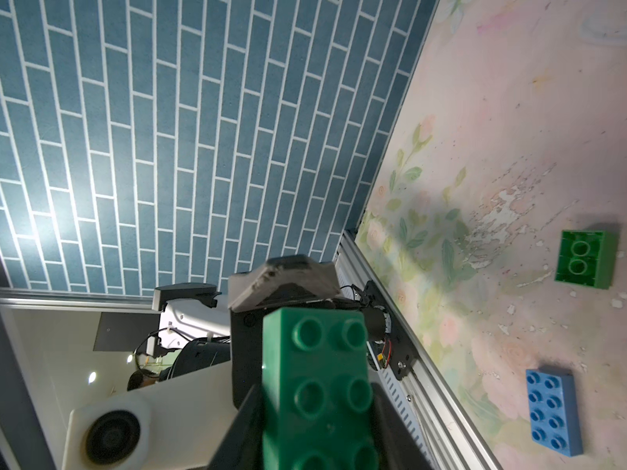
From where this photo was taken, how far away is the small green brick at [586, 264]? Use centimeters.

24.2cm.

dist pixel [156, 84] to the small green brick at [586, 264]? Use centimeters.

69.5cm.

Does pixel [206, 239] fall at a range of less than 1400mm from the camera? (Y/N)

Y.

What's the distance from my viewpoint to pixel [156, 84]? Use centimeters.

52.7cm.

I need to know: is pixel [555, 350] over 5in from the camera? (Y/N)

Y.

